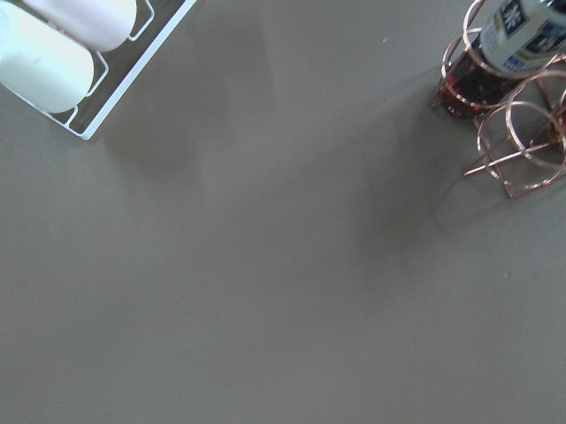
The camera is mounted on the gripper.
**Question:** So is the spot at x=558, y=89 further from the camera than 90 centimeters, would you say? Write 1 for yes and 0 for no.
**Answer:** 0

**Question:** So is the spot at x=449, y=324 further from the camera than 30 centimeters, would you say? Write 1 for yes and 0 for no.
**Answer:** 1

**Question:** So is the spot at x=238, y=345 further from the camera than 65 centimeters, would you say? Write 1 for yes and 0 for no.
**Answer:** 0

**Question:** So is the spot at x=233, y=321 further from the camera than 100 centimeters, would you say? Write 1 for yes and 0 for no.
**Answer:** 0

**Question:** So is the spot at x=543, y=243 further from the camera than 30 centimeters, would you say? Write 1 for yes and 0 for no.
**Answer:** 1

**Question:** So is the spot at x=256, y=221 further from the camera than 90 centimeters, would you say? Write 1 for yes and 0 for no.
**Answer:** 0

